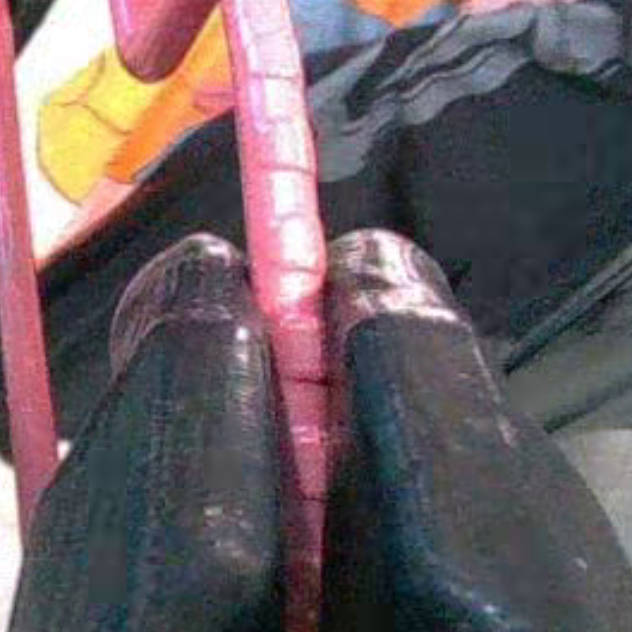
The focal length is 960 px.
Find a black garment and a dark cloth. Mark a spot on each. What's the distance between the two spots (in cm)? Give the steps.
Black garment: pixel (499, 525), depth ~ 5.9 cm
Dark cloth: pixel (185, 424), depth ~ 6.4 cm
Difference across the image ~ 2.0 cm
Depth difference = 6.4 - 5.9 = 0.5 cm
Distance = sqrt(difference across the image**2 + depth difference**2) = sqrt(2.0**2 + 0.5**2) = 2.1 cm
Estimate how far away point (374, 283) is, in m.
0.078
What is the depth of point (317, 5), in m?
0.561
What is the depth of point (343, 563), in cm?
6.8
